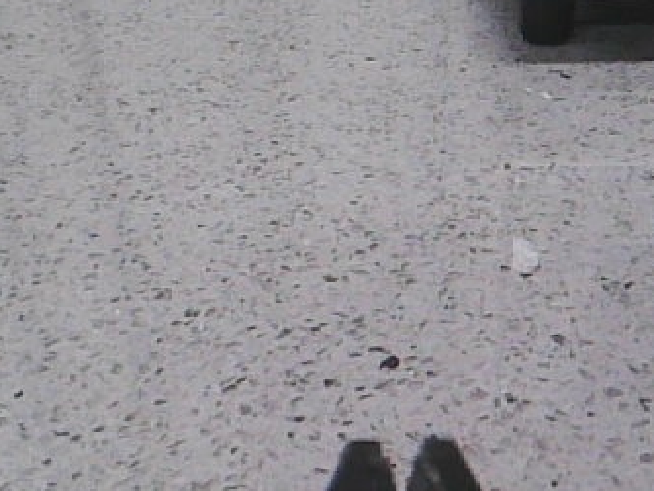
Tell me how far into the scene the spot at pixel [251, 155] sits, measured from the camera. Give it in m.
Roughly 0.269 meters.
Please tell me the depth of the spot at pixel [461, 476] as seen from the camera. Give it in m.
It's about 0.098 meters away.
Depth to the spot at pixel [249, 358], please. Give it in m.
Estimated at 0.201 meters.
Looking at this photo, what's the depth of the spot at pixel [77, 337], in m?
About 0.210 meters.
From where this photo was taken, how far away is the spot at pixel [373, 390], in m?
That's 0.191 meters.
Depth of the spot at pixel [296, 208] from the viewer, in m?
Its depth is about 0.245 meters.
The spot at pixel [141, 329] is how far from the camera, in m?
Around 0.211 meters.
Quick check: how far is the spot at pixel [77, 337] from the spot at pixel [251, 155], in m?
roughly 0.080 meters
